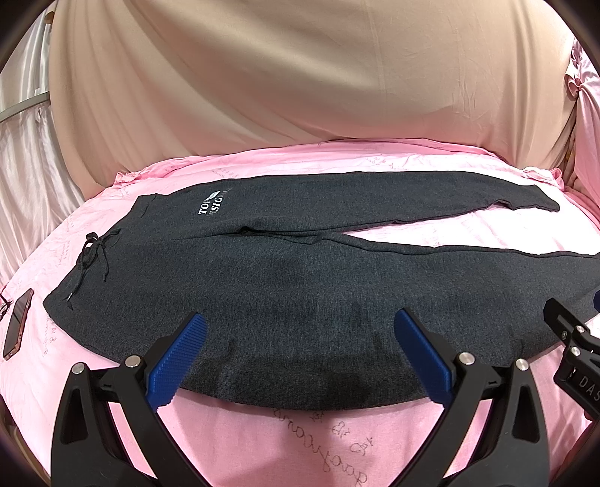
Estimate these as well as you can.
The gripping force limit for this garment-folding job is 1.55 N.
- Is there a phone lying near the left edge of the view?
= Yes, there is.
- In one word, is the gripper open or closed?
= Open
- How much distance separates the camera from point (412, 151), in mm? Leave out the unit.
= 435
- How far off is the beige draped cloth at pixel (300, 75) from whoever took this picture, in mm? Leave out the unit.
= 343
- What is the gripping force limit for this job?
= 1.55 N
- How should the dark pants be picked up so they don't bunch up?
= Grip the fabric gently at the waistband and lift it slowly.
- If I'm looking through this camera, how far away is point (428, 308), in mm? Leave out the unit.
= 147
